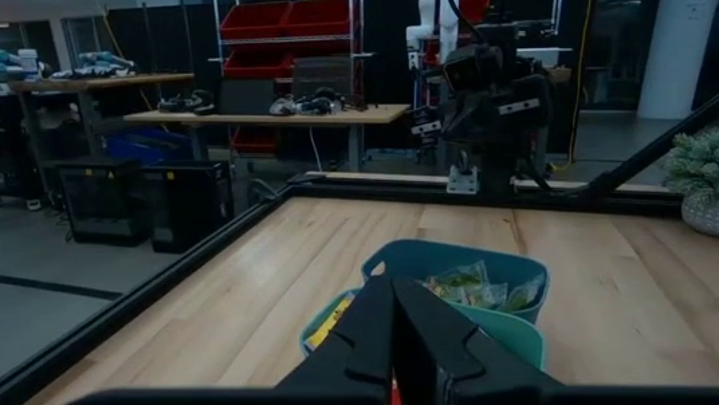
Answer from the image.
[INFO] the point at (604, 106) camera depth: 4.201 m
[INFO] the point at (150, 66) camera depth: 4.120 m
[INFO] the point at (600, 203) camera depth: 0.689 m
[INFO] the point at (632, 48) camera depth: 4.044 m
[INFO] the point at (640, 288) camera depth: 0.467 m
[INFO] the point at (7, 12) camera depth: 4.289 m
